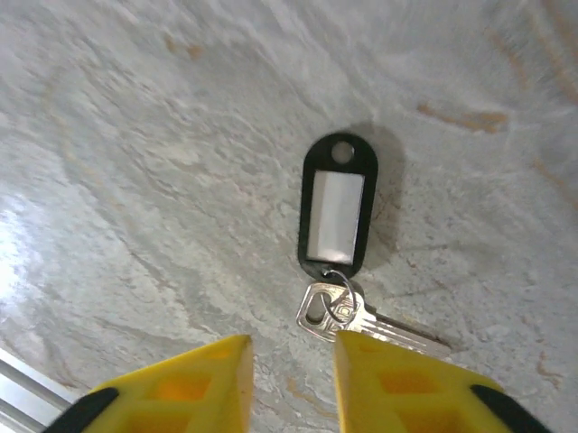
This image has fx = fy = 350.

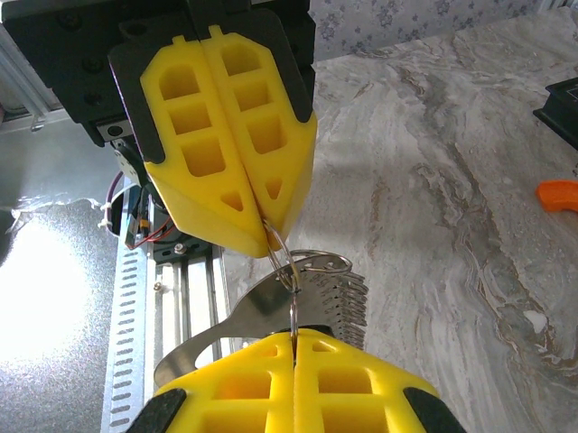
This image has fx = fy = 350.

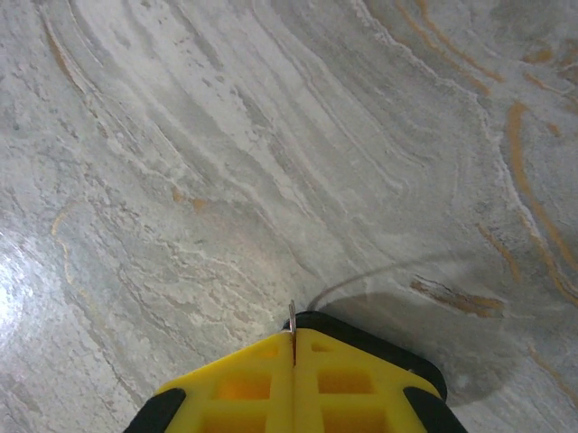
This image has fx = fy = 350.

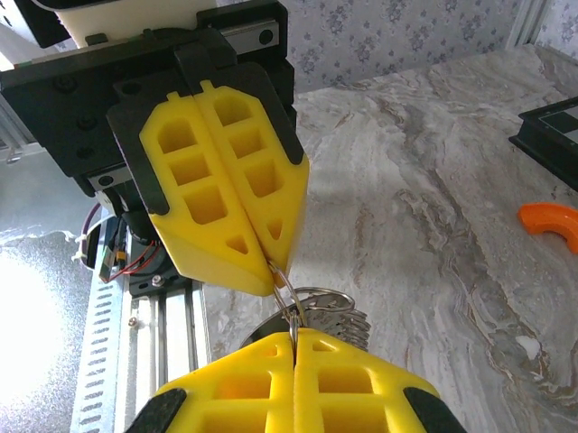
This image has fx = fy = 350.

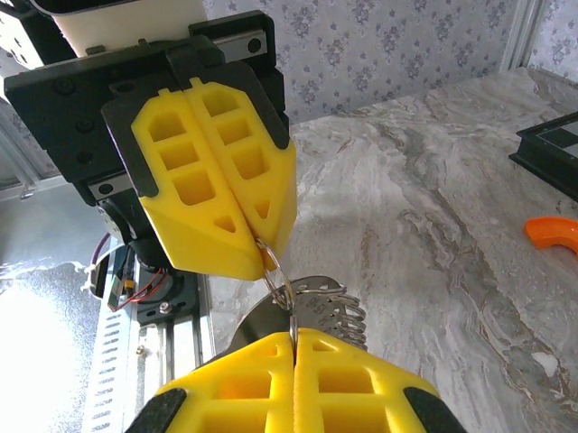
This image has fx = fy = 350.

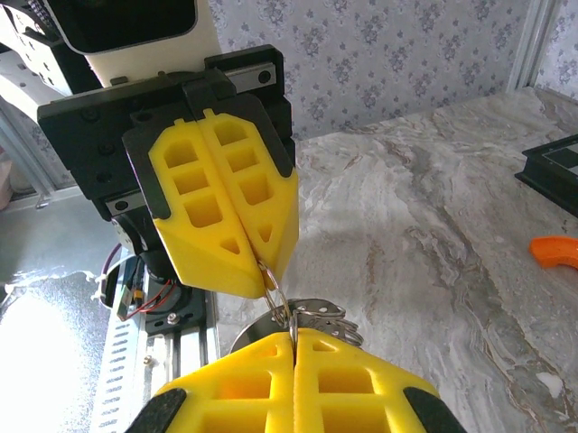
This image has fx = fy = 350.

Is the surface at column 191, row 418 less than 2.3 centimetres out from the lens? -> No
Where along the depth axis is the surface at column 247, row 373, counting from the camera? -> Its depth is about 7.2 centimetres.
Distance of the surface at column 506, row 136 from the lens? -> The depth is 61.1 centimetres.
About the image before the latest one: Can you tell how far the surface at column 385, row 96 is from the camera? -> Its depth is about 76.2 centimetres.
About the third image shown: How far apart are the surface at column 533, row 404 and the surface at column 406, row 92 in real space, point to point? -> About 8.9 centimetres.
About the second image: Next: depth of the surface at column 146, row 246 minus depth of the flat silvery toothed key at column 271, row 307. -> It's 31.0 centimetres deeper.
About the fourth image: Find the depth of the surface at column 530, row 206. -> The depth is 40.8 centimetres.
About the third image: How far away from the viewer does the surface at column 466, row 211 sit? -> Roughly 8.8 centimetres.
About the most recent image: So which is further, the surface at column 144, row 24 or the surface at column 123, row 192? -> The surface at column 123, row 192, it's more distant.
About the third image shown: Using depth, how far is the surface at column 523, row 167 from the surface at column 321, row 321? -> About 6.5 centimetres, straight-line.
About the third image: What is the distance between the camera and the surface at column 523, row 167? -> Maybe 8.3 centimetres.
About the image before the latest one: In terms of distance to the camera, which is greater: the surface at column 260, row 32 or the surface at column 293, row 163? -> The surface at column 260, row 32, by depth.
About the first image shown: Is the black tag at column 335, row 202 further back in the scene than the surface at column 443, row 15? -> Yes
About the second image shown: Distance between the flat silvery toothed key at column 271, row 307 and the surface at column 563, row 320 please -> 34.0 centimetres
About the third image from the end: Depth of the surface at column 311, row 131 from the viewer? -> 57.7 centimetres, roughly.
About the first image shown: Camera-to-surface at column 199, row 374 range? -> I'd say 7.2 centimetres.
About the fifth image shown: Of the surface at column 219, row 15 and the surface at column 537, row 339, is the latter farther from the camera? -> No
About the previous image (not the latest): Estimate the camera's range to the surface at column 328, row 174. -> Approximately 55.2 centimetres.
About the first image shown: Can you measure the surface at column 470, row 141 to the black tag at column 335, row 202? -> Looks like 4.1 centimetres.
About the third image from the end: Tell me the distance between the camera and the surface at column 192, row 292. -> Approximately 39.7 centimetres.
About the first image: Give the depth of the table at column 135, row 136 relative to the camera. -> I'd say 11.5 centimetres.
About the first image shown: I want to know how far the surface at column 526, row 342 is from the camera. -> Estimated at 11.3 centimetres.
